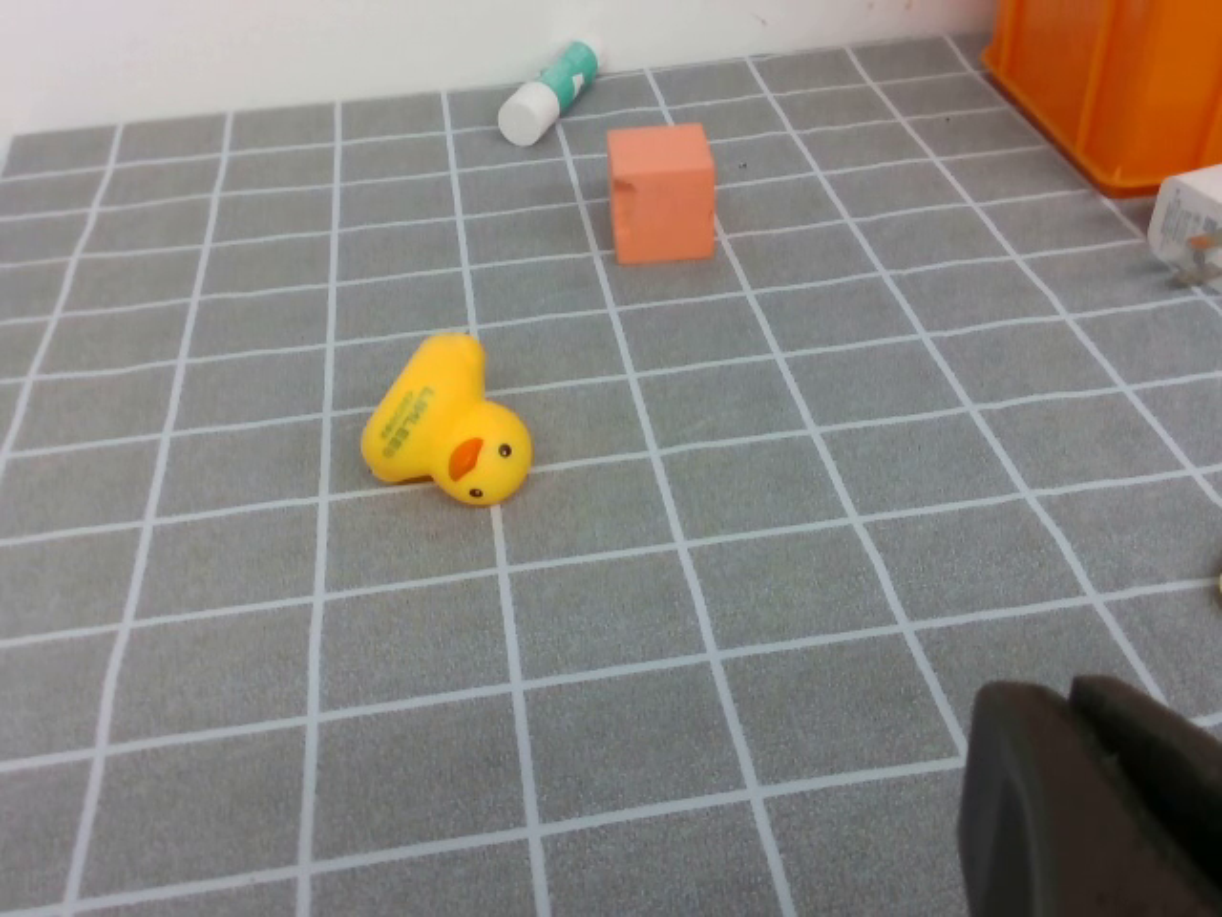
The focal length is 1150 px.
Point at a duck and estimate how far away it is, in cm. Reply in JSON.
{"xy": [434, 428], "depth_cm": 31.5}
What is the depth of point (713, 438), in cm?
35.2
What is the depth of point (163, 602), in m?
0.313
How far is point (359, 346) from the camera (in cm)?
40.1
